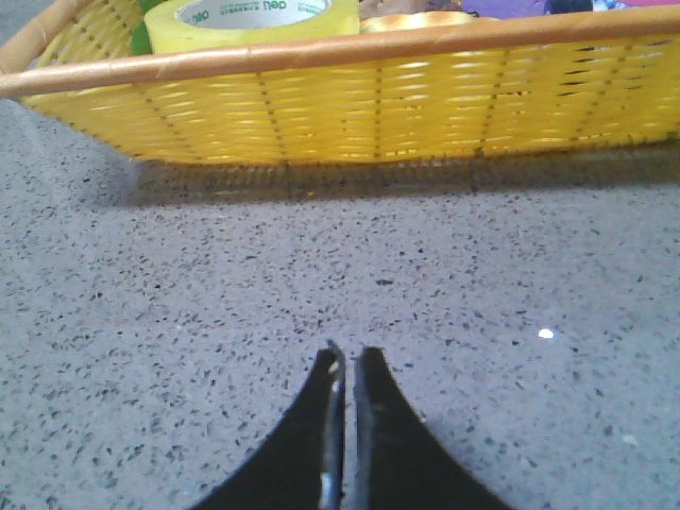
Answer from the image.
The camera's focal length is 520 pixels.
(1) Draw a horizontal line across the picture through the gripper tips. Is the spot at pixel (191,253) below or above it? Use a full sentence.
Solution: The spot at pixel (191,253) appears above the gripper tips in the picture.
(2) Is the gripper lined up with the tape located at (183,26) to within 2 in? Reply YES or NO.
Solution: NO
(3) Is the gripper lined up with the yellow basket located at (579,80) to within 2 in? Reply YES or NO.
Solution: NO
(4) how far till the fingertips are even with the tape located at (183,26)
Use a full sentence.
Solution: For the fingertips to be even with the tape located at (183,26), the arm must advance 178 mm.
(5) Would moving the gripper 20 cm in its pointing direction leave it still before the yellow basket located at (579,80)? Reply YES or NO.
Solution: NO
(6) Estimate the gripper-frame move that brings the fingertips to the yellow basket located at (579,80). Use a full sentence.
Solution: The gripper should go 89 mm right, 59 mm up and 106 mm forward.
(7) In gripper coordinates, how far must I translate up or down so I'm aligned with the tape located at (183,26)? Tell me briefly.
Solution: It's 81 mm up.
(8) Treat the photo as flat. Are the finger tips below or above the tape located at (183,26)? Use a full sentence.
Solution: In the photo, the finger tips are below the tape located at (183,26).
